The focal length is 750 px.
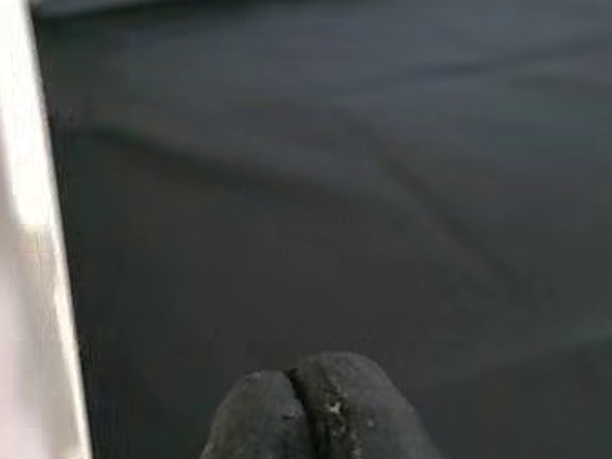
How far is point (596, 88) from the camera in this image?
43.0cm

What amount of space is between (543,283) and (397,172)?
97 millimetres

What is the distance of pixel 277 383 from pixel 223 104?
34.5 cm

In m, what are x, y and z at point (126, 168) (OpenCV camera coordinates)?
(-0.085, -0.029, 0.359)

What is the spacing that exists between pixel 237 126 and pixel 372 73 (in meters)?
0.10

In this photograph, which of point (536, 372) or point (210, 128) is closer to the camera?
point (536, 372)

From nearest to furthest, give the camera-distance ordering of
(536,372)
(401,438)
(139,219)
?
1. (401,438)
2. (536,372)
3. (139,219)

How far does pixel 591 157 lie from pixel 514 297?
0.399ft

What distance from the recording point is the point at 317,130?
39.2cm

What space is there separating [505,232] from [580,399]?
3.73 inches

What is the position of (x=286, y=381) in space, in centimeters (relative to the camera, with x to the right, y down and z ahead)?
(-0.2, 1.7, 8.5)

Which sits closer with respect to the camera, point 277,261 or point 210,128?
point 277,261

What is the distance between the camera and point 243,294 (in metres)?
0.28

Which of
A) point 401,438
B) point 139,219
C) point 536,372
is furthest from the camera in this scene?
point 139,219

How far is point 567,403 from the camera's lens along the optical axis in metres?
0.23

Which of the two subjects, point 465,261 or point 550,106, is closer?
point 465,261

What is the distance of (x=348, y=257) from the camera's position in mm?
299

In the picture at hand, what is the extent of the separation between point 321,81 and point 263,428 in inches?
15.21

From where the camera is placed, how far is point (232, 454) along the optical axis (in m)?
0.07

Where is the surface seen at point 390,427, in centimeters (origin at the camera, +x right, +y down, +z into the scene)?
(0.8, 2.0, 7.4)

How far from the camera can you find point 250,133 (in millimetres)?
387

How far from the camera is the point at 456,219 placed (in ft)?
1.06

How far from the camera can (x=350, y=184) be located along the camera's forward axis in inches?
13.63
